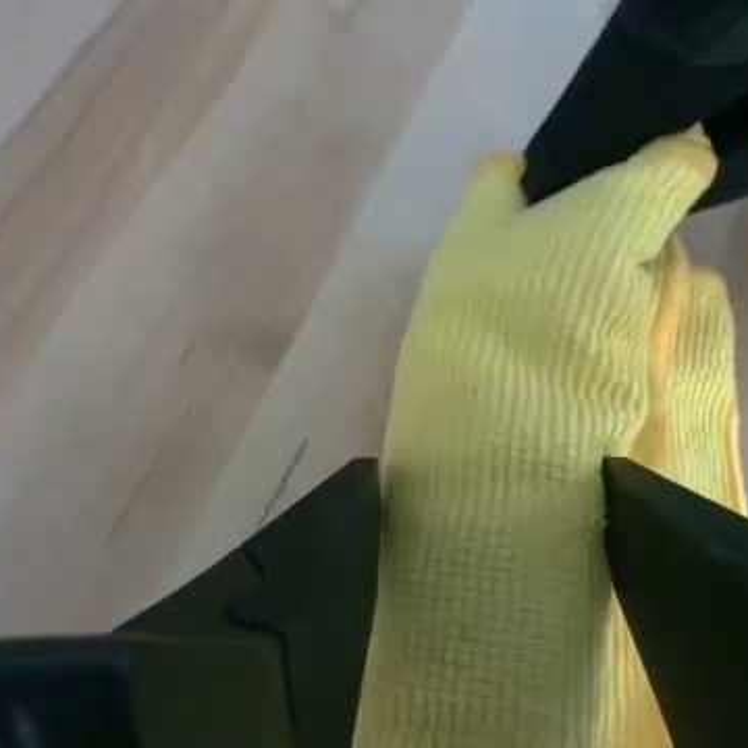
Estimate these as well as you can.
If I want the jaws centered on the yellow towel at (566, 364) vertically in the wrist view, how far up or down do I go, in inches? up 0.8 inches
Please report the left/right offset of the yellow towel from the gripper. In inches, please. right 0.4 inches
